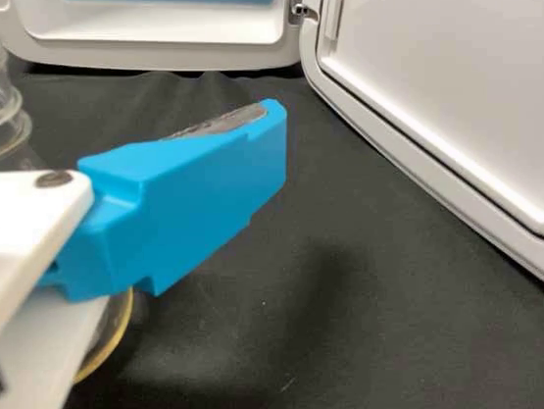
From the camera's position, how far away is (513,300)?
0.220 meters

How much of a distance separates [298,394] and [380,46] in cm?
21.1

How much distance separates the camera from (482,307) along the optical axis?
8.53 inches

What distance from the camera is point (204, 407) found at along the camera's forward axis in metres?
0.179

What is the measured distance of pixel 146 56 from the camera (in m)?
0.367

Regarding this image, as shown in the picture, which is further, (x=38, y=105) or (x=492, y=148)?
(x=38, y=105)

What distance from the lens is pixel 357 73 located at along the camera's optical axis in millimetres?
301

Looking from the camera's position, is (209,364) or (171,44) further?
(171,44)

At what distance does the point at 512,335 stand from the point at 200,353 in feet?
0.479

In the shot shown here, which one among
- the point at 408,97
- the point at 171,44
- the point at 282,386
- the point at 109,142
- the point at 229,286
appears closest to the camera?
the point at 282,386

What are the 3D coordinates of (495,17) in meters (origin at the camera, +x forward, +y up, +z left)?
(0.201, 0.087, -0.104)

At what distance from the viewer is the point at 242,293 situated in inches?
8.58

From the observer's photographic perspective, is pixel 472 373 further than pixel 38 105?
No

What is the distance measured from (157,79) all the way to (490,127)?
26.5cm

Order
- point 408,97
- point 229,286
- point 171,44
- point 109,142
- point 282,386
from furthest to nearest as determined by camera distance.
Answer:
point 171,44, point 109,142, point 408,97, point 229,286, point 282,386

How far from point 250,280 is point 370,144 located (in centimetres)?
14.4

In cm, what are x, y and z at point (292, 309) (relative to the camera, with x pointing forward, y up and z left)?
(21.3, -5.2, -1.0)

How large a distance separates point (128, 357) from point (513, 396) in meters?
0.167

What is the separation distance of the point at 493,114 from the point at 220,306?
0.166 m

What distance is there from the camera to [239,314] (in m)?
0.210

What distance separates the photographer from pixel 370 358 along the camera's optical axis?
196mm

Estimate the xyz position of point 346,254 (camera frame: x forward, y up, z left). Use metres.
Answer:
(0.238, -0.028, -0.041)

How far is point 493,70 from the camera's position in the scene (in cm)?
21.0
